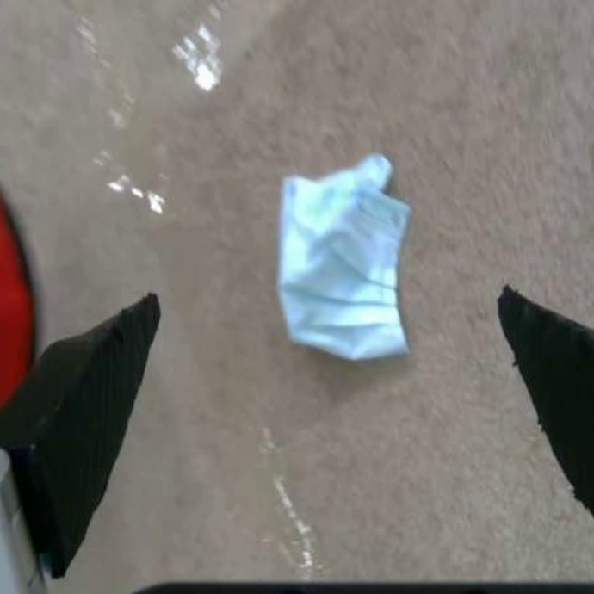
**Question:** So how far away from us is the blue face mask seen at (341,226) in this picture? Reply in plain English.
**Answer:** Relative to the camera, the blue face mask seen at (341,226) sits at a depth of 0.269 m.

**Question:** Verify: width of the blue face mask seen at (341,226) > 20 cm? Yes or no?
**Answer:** no

